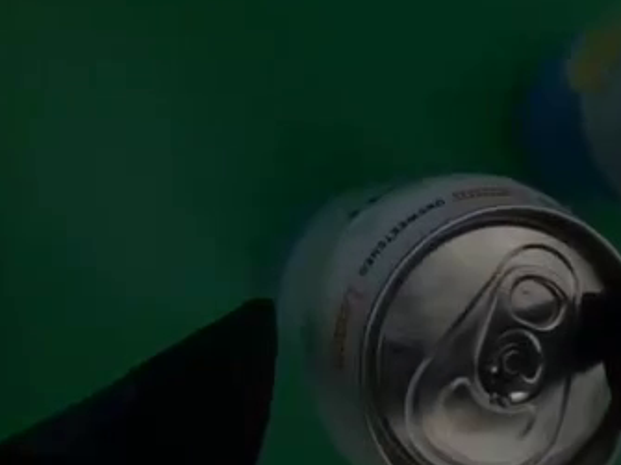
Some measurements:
distance from camera to pixel x=612, y=423 in inches? Digits only.
4.2

Could you estimate how far pixel x=516, y=432 is from the camera in inches? Digits only.
4.2

Checking: how far is pixel x=469, y=388 from my camera right now in inches? Digits only.
4.2

How far off is pixel x=469, y=388 from pixel x=8, y=82 in inches? Digits only.
7.3

Say the depth of pixel x=529, y=152. In inches, please. Digits only.
8.2

At what distance from the camera does pixel x=91, y=369 appear in inches? Digits only.
8.9

Pixel x=612, y=423 to pixel x=91, y=369, how far in inches? Digits only.
7.0

Is pixel x=158, y=160 more than 4 in from where the picture was taken?
Yes.

